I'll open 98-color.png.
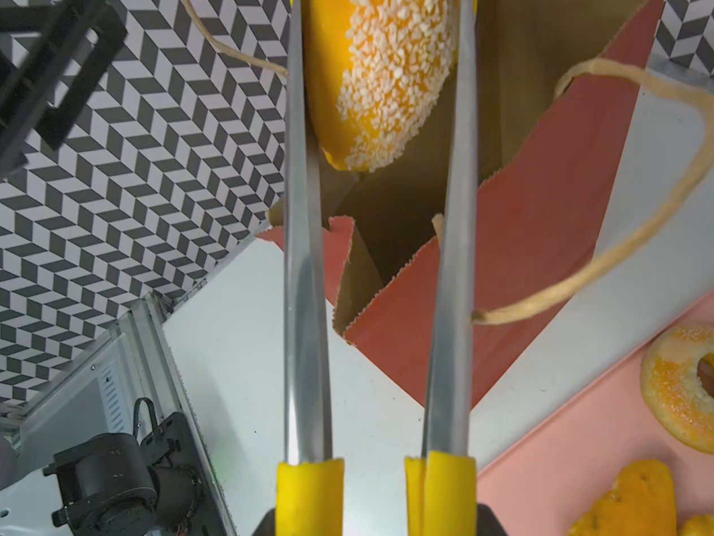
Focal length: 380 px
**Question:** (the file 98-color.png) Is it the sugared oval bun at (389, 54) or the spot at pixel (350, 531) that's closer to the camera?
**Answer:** the sugared oval bun at (389, 54)

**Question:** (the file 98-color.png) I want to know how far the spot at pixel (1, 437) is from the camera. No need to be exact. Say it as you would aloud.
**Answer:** fifty-two centimetres

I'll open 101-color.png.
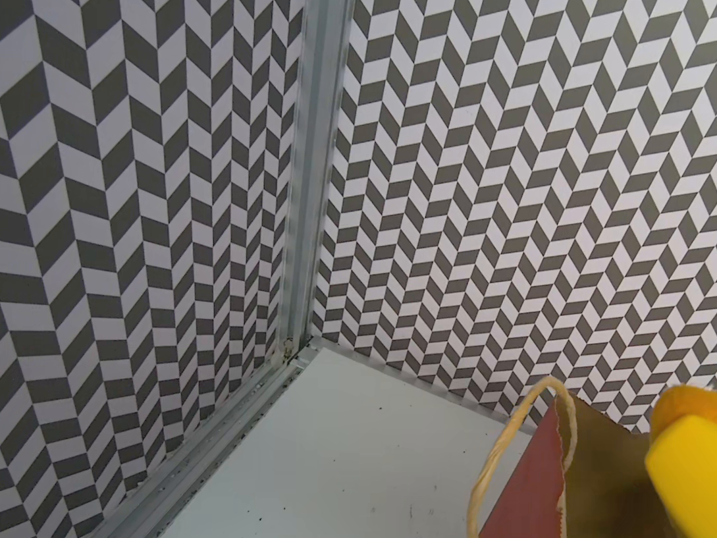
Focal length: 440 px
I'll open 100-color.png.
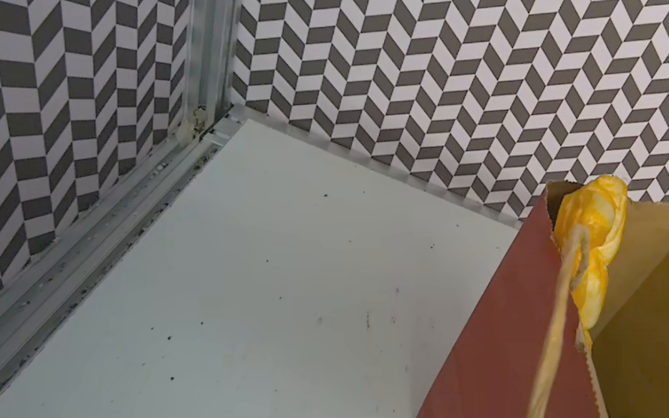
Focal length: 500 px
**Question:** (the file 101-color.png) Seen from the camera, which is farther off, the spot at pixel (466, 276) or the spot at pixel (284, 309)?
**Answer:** the spot at pixel (284, 309)

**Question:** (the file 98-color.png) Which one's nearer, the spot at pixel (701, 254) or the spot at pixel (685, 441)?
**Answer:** the spot at pixel (685, 441)

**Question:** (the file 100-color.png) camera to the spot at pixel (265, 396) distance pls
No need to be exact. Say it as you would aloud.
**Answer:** forty-two centimetres

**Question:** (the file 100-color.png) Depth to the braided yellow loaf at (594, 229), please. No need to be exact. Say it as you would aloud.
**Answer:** twenty-two centimetres

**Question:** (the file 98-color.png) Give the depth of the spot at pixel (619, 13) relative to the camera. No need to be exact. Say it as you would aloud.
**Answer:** nineteen centimetres

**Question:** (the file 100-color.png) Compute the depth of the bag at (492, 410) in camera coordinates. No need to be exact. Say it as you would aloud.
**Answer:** twenty-seven centimetres

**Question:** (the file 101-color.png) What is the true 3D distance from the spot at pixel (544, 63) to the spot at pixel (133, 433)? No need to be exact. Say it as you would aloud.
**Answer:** forty-eight centimetres

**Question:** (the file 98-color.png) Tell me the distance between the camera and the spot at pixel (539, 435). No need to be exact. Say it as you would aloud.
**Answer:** thirty-five centimetres

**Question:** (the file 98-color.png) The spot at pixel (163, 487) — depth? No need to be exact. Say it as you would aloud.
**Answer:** thirty-seven centimetres

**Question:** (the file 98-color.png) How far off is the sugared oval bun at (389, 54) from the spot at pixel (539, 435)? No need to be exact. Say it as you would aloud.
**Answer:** thirty-four centimetres

